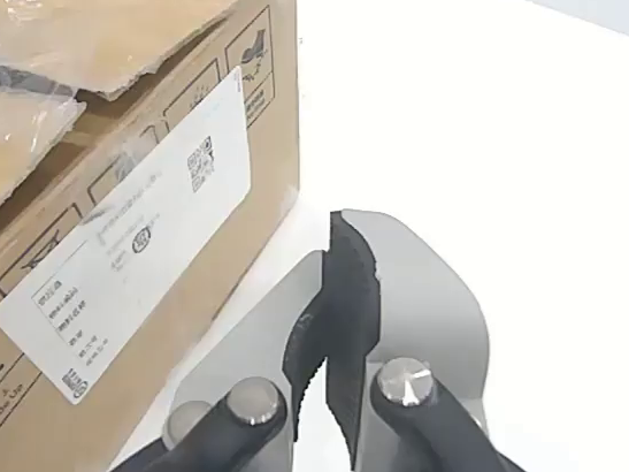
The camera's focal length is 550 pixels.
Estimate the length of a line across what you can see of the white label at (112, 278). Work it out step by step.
True span ≈ 12.2 cm
Opposite edges: (32, 359), (245, 145)
Span in pixels = √((245 - 32)² + (359 - 145)²) = 302 px
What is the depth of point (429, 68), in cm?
43.7
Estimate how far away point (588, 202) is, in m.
0.374
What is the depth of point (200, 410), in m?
0.087
